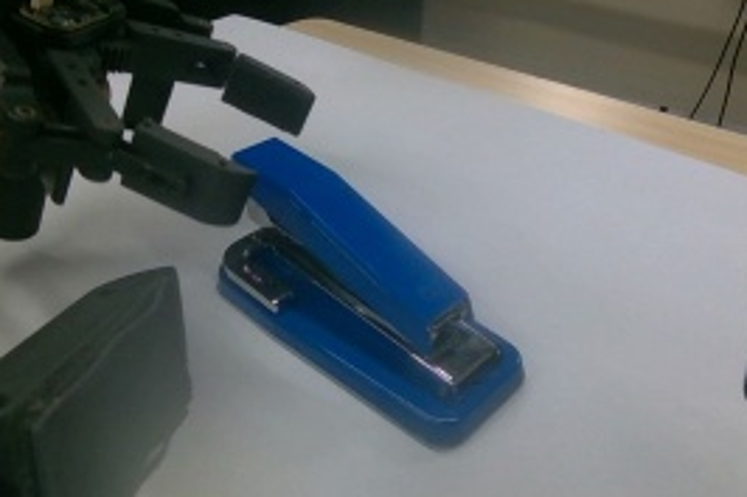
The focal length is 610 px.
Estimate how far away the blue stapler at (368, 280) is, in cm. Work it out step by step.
Physical size: about 5.8 cm
Edge pixels: (306, 358), (403, 237)
Apparent size = sqrt((403 - 306)^2 + (358 - 237)^2) = 155 px
Depth = focal length * physical size / apparent size = 610 * 5.8 / 155 = 22.8 cm
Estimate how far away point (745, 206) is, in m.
0.316
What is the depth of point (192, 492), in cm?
18.8
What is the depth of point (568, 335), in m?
0.241
